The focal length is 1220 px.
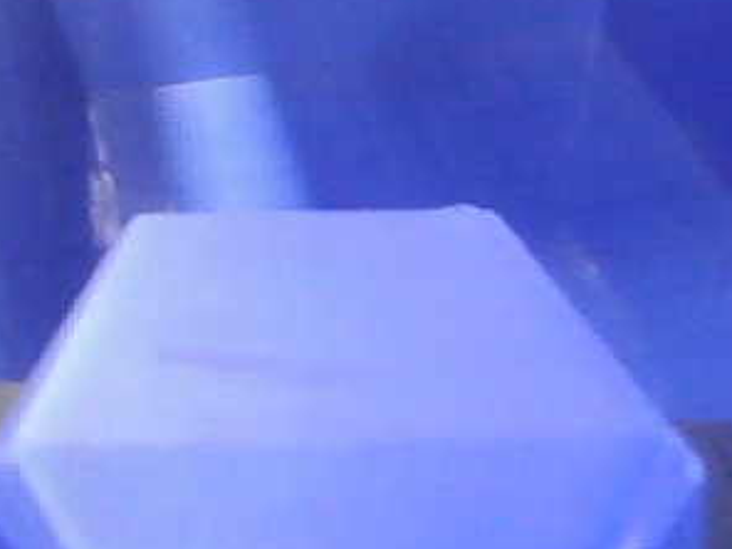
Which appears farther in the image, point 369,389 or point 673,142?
point 673,142

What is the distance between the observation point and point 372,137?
1.982ft

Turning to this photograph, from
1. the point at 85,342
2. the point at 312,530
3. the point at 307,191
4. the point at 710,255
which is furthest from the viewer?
the point at 307,191

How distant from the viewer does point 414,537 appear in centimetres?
7.0

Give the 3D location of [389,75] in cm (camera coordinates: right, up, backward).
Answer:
(1.3, 10.6, -64.4)

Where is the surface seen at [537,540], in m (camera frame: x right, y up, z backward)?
(0.010, -0.015, -0.070)

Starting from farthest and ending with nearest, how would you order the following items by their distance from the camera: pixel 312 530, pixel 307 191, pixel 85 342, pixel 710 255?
pixel 307 191 → pixel 710 255 → pixel 85 342 → pixel 312 530

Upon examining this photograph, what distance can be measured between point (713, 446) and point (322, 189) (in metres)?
0.472

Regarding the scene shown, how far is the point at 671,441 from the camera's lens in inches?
3.06

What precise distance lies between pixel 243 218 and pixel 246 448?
0.042 metres

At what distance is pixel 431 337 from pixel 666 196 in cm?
49.1

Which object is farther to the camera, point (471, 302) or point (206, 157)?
point (206, 157)

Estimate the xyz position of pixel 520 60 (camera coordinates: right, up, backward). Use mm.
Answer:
(83, 115, -653)

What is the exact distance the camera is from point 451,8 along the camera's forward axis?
646mm

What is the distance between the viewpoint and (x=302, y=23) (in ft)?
2.077

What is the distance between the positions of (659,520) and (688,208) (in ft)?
1.653

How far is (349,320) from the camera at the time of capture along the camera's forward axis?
97 millimetres

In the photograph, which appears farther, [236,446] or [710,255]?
[710,255]

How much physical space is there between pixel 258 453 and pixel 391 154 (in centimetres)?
52.3

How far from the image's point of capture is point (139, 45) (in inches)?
24.45

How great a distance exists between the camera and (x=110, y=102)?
0.628 m

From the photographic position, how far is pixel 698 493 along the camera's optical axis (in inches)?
2.94
